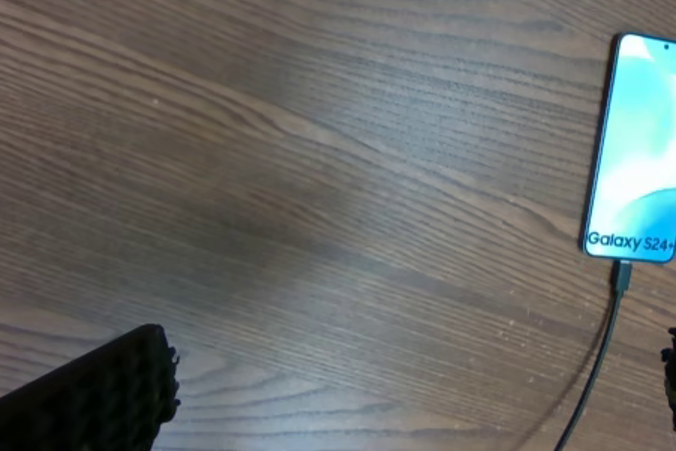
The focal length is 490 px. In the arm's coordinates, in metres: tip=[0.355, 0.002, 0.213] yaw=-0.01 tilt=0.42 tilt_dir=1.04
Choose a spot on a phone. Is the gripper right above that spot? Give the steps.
Phone: pixel (661, 66)
Going straight down, the gripper lands at: (330, 202)
Error right in the picture ≈ 0.227 m
Error up in the picture ≈ 0.092 m
Picture right, in the arm's axes = (cos(yaw), sin(yaw)) = (cos(-0.01), sin(-0.01)) = (1.000, -0.010)
Picture up, in the arm's axes = (-sin(yaw), cos(yaw)) = (0.010, 1.000)
Move = error right · picture right + error up · picture up = 0.227 · (1.000, -0.010) + 0.092 · (0.010, 1.000) = (0.228, 0.090) m
Target = tip + move = (0.355, 0.002) + (0.228, 0.090) = (0.583, 0.092) m
Length of the move = √(0.228² + 0.090²) = 0.245 m
Lined up (within 0.02 m)? 0.245 ≥ 0.02, so no
